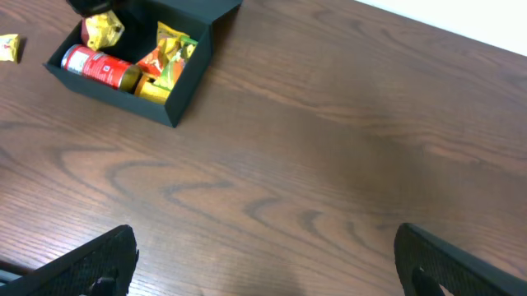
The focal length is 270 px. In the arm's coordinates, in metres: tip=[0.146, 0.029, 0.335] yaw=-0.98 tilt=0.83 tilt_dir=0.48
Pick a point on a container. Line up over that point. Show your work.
Container: at (178, 94)
Where the gripper would land: (234, 254)
Gap right in the image: about -0.104 m
Gap up in the image: about 0.240 m
Image right, in the arm's axes = (cos(yaw), sin(yaw)) = (cos(-0.98), sin(-0.98)) = (0.557, -0.830)
Image up, in the arm's axes = (-sin(yaw), cos(yaw)) = (0.830, 0.557)
Move = gap right * image right + gap up * image up = -0.104 * (0.557, -0.830) + 0.240 * (0.830, 0.557) = (0.141, 0.220) m
Target = tip + move = (0.146, 0.029) + (0.141, 0.220) = (0.287, 0.249) m
Distance to move = sqrt(0.141^2 + 0.220^2) = 0.261 m
Lined up before the move (within 0.02 m)? 0.261 >= 0.02, so no
